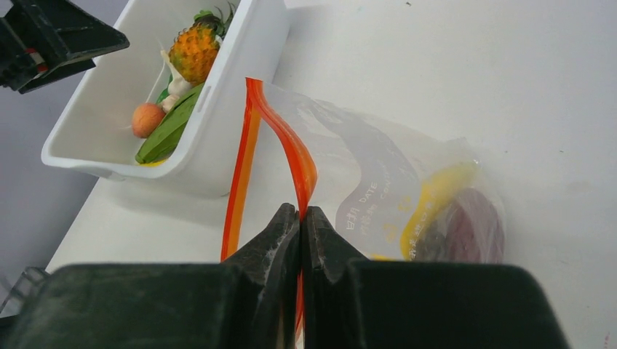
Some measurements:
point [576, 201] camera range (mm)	314
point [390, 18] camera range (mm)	511
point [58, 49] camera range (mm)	265
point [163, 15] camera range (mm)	644
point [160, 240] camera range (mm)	513
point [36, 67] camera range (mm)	271
